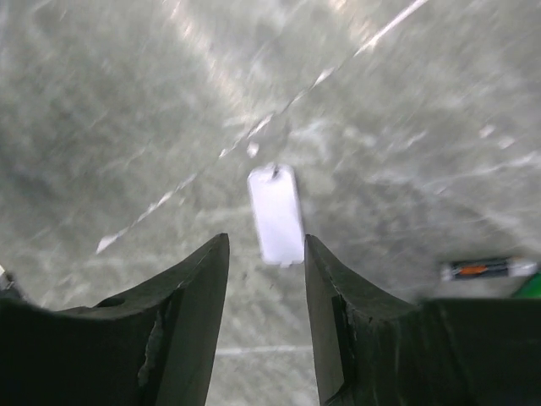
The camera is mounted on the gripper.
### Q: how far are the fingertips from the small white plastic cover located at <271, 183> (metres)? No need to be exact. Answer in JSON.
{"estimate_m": 0.06}

